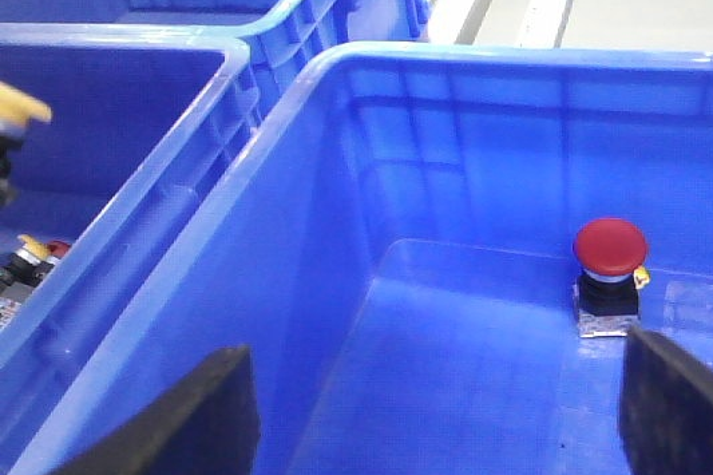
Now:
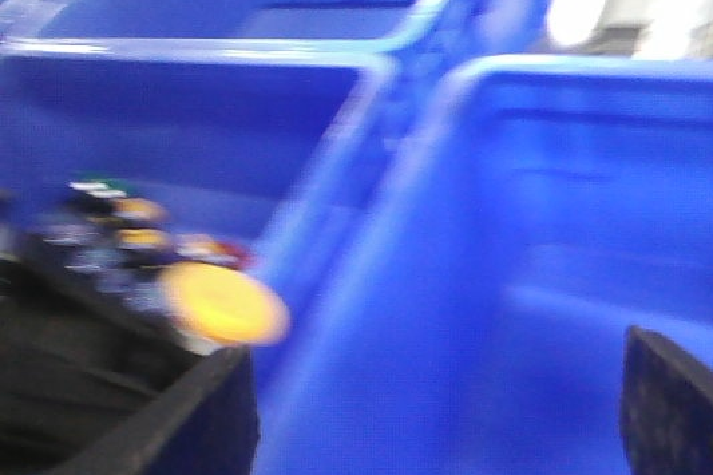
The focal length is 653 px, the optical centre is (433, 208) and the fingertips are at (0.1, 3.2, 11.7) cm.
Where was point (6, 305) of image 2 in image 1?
out of view
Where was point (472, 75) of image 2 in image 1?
[331, 59]
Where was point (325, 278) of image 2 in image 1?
[156, 265]
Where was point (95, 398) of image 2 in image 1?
out of view
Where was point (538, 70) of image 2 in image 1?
[396, 55]
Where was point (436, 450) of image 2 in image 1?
[278, 446]
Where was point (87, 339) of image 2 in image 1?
out of view
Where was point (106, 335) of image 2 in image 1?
out of view
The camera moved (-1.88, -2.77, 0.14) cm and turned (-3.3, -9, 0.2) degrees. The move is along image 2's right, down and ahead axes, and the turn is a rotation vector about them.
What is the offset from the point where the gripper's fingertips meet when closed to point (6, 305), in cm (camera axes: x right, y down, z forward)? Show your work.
Match in image 1: out of view, so can't triangulate
Depth ≈ 22.7 cm
Right of the camera ≈ -14.7 cm
Down from the camera ≈ 3.3 cm
Offset = (right, down, depth) − fingertips = (-14.7, 3.3, 22.7) − (0.1, 3.2, 11.7) = (-14.8, 0.1, 11.0) cm
If I closed now, would that point be between the fingertips? no
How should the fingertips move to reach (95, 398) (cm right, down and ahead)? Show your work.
Match in image 1: out of view, so can't triangulate
Depth ≈ 21.9 cm
Right of the camera ≈ -11.2 cm
Down from the camera ≈ 6.3 cm
Offset = (right, down, depth) − fingertips = (-11.2, 6.3, 21.9) − (0.1, 3.2, 11.7) = (-11.3, 3.1, 10.2) cm
If I closed now, would that point be between the fingertips? no
